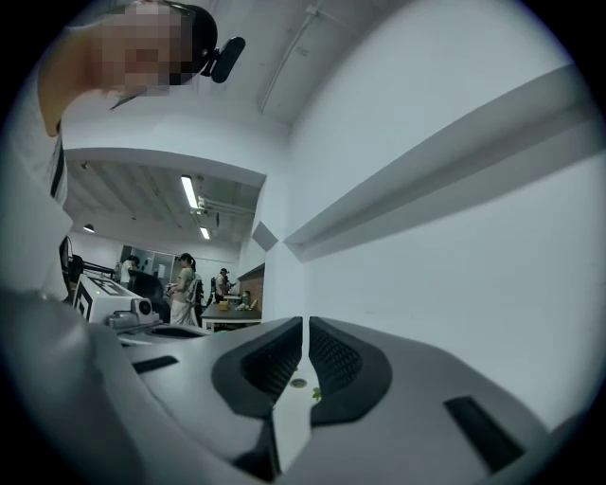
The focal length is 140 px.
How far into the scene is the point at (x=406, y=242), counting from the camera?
Approximately 0.435 metres.
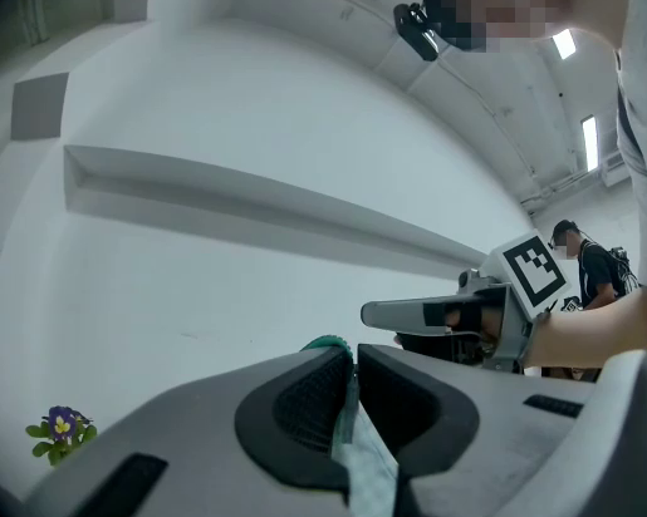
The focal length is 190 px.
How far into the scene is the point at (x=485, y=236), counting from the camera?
Approximately 1.029 metres.
